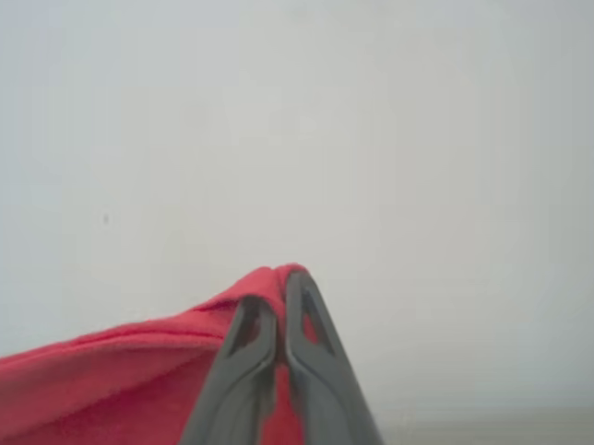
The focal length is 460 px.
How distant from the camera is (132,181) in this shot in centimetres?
57.9

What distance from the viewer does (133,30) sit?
0.560m

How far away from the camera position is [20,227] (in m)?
0.609

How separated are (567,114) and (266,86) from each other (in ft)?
1.099

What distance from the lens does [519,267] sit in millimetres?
528

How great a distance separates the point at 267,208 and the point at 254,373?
1.591ft

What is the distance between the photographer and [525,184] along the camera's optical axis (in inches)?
20.33

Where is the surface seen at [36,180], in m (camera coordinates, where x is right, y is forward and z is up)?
(-0.341, 0.597, 0.055)

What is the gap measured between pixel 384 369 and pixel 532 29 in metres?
0.424

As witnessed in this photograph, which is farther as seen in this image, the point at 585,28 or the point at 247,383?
the point at 585,28

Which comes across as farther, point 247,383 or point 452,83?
point 452,83

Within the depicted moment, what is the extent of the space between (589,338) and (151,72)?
61.6cm

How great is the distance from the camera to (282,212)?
1.831 ft

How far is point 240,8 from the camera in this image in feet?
1.776

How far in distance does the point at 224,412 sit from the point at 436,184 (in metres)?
0.498

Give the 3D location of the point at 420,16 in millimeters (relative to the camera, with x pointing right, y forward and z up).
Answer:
(133, 516, 222)

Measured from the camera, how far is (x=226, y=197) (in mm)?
566

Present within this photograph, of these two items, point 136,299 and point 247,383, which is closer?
point 247,383

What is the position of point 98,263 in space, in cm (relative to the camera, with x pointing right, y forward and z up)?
(-26.7, 60.0, -5.5)

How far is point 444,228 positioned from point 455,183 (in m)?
0.053

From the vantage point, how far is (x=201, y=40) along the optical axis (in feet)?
1.806
